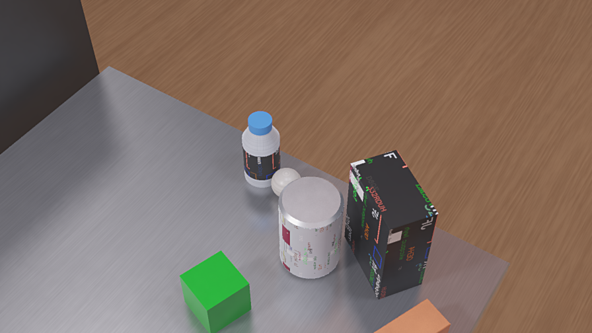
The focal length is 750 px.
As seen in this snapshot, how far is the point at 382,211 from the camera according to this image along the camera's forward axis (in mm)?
797

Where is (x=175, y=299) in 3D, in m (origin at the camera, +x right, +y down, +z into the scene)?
(-0.142, 0.157, 0.888)

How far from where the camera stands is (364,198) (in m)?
0.831

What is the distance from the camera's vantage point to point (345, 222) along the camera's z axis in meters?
0.963

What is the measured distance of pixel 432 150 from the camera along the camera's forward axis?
1976 millimetres

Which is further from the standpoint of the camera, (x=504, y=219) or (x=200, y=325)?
(x=504, y=219)

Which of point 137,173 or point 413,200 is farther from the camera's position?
point 137,173

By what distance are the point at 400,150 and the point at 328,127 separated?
204mm

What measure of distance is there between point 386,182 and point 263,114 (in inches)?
7.93

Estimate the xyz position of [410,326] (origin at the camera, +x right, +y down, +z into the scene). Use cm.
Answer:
(12.6, 17.6, 82.9)

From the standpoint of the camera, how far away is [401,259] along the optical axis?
0.838 metres

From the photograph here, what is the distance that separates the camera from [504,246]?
1.776m

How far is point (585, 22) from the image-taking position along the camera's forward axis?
91.49 inches

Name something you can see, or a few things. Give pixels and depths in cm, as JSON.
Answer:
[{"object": "block", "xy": [216, 292], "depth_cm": 83.0}, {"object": "box", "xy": [388, 223], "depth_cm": 78.7}, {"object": "bottle", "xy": [261, 150], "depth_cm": 94.5}, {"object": "can", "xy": [310, 226], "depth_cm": 82.6}]

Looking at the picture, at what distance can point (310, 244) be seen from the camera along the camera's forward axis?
84.9cm

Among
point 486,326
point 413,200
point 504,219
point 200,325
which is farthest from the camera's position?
point 504,219

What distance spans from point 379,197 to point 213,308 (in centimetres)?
21.7

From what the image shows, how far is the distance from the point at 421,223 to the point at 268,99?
1342mm
